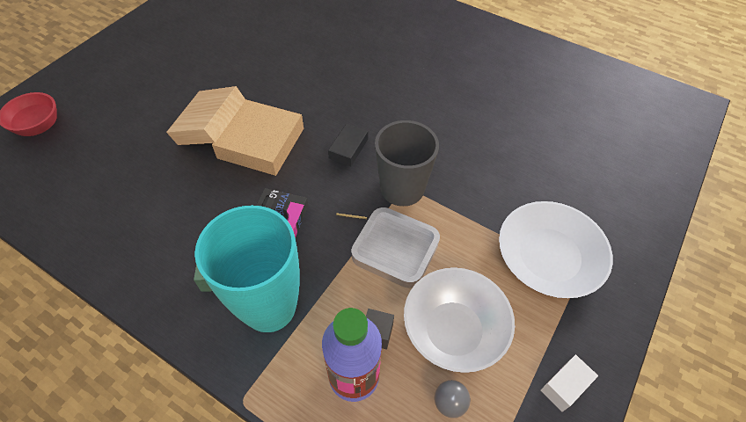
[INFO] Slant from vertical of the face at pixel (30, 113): 90 degrees
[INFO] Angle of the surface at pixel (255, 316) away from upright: 6 degrees
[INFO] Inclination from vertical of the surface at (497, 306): 30 degrees
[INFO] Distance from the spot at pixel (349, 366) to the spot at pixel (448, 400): 13 cm
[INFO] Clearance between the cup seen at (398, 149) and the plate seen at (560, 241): 11 cm
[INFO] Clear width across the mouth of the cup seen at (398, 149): 7 cm
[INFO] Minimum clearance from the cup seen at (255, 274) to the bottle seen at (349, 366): 6 cm
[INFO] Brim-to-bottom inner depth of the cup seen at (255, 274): 14 cm
